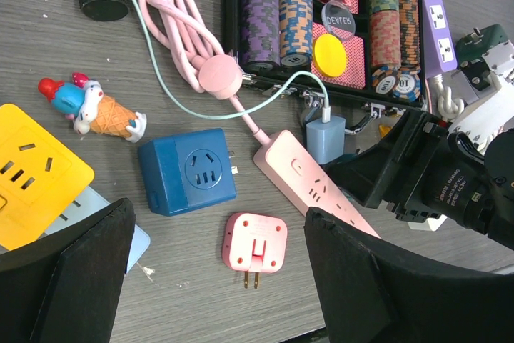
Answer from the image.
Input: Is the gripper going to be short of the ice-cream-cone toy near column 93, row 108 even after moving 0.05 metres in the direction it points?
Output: yes
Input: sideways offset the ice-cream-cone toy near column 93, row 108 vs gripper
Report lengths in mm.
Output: left by 93 millimetres
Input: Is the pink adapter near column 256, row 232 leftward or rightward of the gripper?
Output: right
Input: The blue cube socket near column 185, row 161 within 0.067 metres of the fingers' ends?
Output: no
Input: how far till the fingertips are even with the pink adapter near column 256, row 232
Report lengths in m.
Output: roughly 0.070 metres
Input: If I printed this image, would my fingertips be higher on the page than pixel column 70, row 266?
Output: yes
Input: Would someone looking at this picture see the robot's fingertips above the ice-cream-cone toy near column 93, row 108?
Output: no
